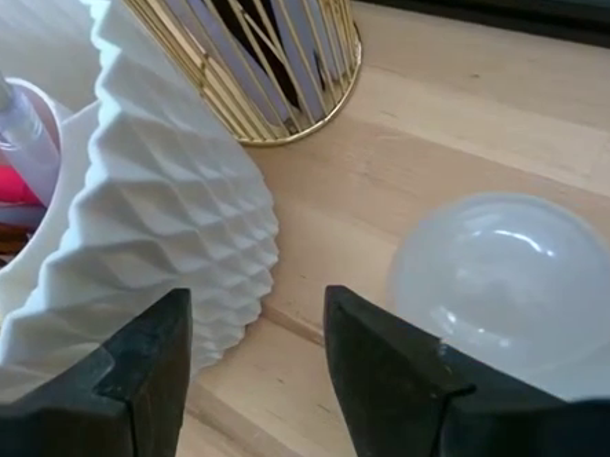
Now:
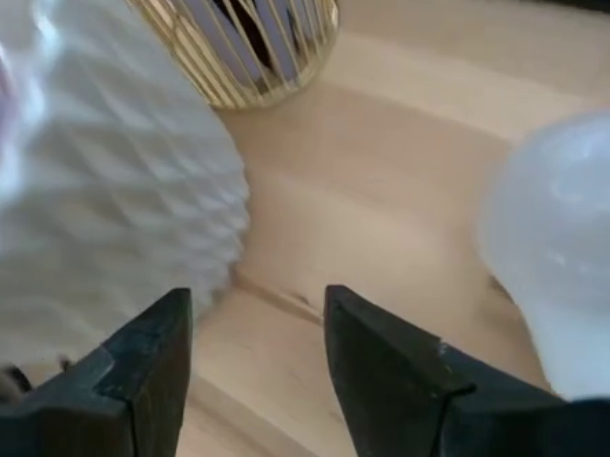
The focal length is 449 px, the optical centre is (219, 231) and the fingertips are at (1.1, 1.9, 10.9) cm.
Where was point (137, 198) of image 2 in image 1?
[178, 243]
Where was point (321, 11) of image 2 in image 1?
[347, 51]
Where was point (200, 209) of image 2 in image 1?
[234, 249]
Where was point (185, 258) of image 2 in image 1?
[220, 296]
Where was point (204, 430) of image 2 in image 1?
[227, 453]
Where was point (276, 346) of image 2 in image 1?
[303, 377]
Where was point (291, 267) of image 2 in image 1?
[318, 300]
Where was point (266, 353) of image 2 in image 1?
[289, 380]
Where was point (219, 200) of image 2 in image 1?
[251, 237]
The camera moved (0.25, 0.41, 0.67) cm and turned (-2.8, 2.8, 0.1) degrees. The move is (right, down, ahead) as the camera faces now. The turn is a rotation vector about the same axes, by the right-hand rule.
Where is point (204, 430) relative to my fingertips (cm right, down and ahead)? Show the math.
Match in image 1: (227, 453)
Lens distortion: small
Without the rotation = (227, 453) rotated by (2.8, -2.8, -0.1) degrees = (205, 426)
Disparity in y = 426 - 430 = -4 px, too small to triangulate
Depth by eye ≈ 17.9 cm
Right of the camera = (x - centre x) * depth / focal length = (204 - 219) * 17.9 / 449 = -0.6 cm
Down from the camera = (y - centre y) * depth / focal length = (430 - 231) * 17.9 / 449 = 7.9 cm
From the fingertips = (right, down, depth) - fingertips = (-0.6, 7.9, 17.9) - (1.1, 1.9, 10.9) = (-1.7, 6.0, 7.0) cm
If I closed now, would that point be between the fingertips? no
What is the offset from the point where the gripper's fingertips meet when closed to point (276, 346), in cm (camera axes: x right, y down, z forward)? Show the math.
Match in image 1: (303, 377)
Lens distortion: small
Without the rotation = (303, 377) rotated by (2.8, -2.8, -0.1) degrees = (280, 352)
Disparity in y = 352 - 346 = 6 px, too small to triangulate
Depth by eye ≈ 17.5 cm
Right of the camera = (x - centre x) * depth / focal length = (276 - 219) * 17.5 / 449 = 2.2 cm
Down from the camera = (y - centre y) * depth / focal length = (346 - 231) * 17.5 / 449 = 4.5 cm
From the fingertips = (right, down, depth) - fingertips = (2.2, 4.5, 17.5) - (1.1, 1.9, 10.9) = (1.1, 2.6, 6.6) cm
If I closed now, would that point be between the fingertips? no
